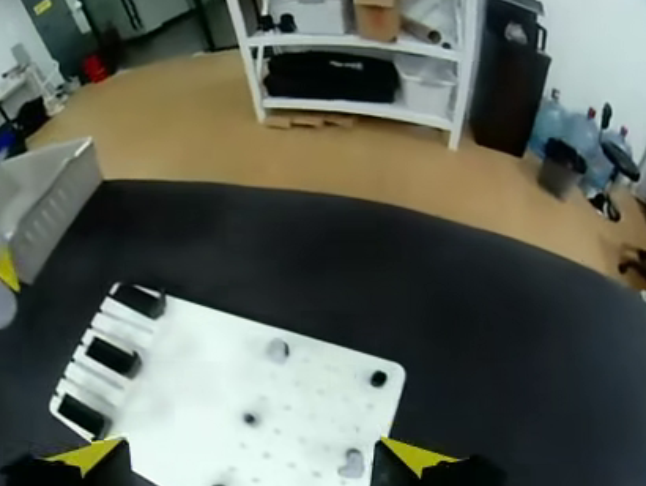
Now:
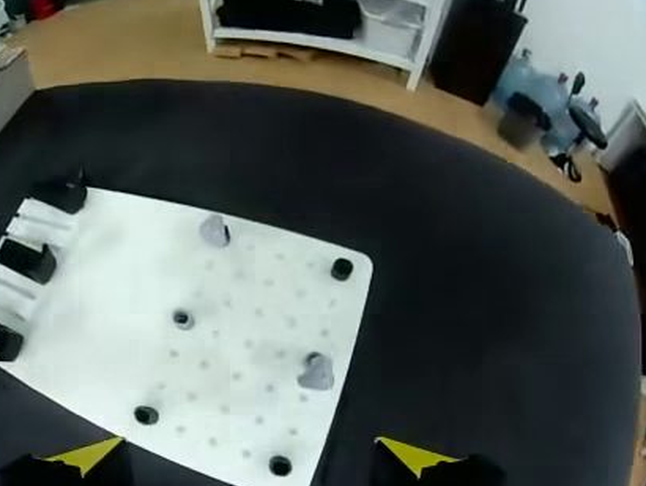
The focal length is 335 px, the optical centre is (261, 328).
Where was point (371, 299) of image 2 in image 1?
[403, 400]
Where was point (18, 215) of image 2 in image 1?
[101, 311]
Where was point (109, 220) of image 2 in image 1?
[187, 329]
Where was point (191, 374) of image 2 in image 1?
[256, 462]
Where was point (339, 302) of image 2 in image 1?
[375, 405]
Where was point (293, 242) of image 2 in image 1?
[341, 356]
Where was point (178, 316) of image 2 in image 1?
[247, 416]
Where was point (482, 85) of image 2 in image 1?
[519, 136]
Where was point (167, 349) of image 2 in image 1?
[237, 442]
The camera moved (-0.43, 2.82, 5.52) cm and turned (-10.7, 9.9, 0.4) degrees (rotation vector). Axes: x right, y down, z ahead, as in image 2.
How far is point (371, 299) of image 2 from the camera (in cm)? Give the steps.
In image 1: (403, 400)
Lens distortion: too large to triangulate
Depth by eye ~ 20.8 cm
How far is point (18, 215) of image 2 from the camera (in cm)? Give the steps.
In image 1: (101, 311)
Lens distortion: too large to triangulate
Depth by eye ~ 23.2 cm
